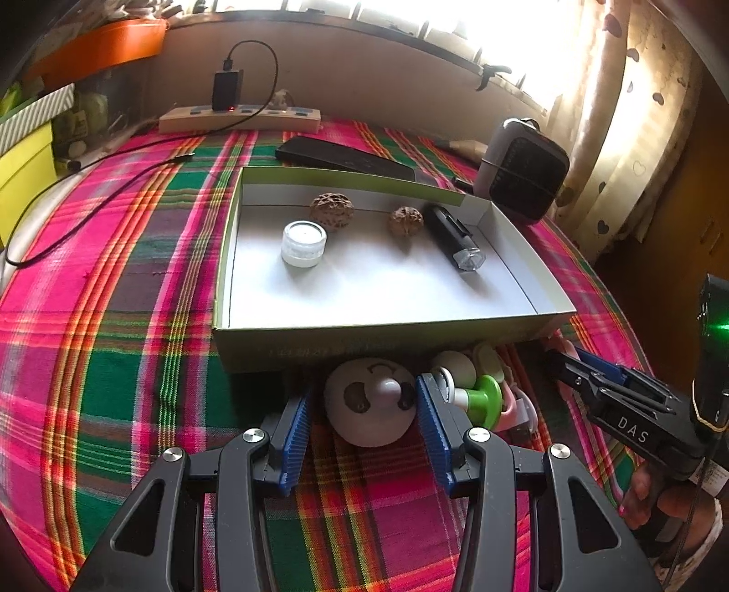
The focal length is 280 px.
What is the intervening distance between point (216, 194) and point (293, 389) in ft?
0.59

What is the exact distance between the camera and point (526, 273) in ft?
0.73

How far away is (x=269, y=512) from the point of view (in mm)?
87

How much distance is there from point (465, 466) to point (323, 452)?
0.215ft

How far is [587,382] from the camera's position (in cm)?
13.5

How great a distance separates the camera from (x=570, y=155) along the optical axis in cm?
38.8

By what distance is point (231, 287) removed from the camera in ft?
0.48

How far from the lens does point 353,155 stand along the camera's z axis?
0.29 meters

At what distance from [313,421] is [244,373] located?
4.0 centimetres

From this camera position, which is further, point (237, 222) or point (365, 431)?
point (237, 222)

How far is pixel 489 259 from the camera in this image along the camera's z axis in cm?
24.3

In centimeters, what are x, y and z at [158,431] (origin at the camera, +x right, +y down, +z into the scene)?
(-9.2, 5.4, 9.2)

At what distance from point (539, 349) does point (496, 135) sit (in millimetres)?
263

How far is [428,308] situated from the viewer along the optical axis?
0.593 feet

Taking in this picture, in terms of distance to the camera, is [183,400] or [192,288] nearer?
[183,400]

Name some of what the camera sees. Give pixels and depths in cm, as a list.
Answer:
- panda ball (372, 403): 10.8 cm

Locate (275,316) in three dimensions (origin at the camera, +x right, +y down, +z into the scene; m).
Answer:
(-0.047, 0.004, 0.144)

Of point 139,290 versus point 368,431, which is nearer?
point 368,431
